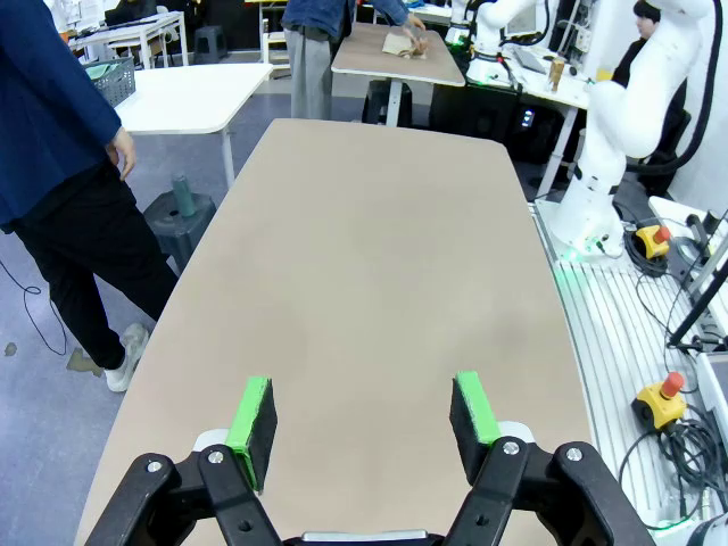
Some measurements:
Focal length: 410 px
far object point column 548, row 88 vs the beige table at column 364, row 251	point column 548, row 88
far object point column 117, row 96 vs point column 435, row 184	point column 117, row 96
far object point column 238, row 46 vs point column 220, row 77	point column 238, row 46
far object point column 35, row 437 vs point column 585, row 101	point column 585, row 101
point column 548, row 88 ↔ the beige table at column 364, row 251 distance (meters)	1.7
